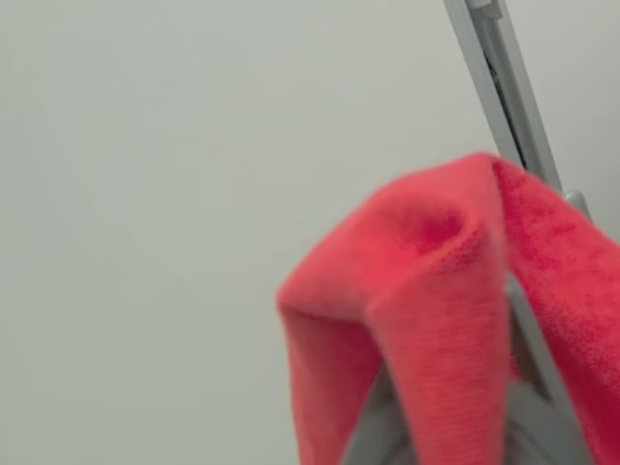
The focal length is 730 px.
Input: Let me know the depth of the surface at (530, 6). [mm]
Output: 761 mm
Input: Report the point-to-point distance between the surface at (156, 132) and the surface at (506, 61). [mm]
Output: 374 mm
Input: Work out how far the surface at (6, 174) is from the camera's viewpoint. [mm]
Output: 577 mm
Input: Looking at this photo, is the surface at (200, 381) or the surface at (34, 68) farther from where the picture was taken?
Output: the surface at (200, 381)
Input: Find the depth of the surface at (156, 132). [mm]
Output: 616 mm
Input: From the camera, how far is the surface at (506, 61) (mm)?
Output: 761 mm
